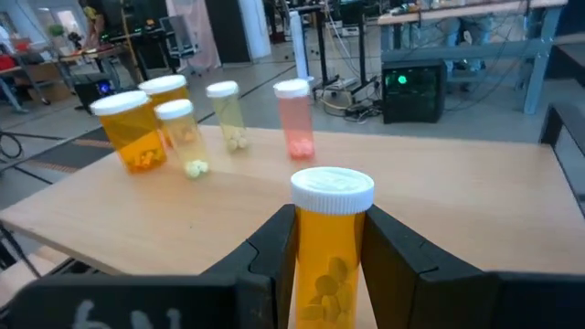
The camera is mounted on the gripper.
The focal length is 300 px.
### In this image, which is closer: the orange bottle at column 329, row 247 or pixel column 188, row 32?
the orange bottle at column 329, row 247

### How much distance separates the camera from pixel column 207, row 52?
about 5.39 meters

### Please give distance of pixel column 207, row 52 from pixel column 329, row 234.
about 5.92 meters

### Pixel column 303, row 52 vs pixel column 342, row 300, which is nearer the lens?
pixel column 342, row 300

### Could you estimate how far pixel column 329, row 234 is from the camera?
about 0.09 meters

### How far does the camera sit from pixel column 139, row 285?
about 0.04 meters

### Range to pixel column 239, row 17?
about 5.17 meters

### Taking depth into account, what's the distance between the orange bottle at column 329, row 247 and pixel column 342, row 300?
about 0.02 meters

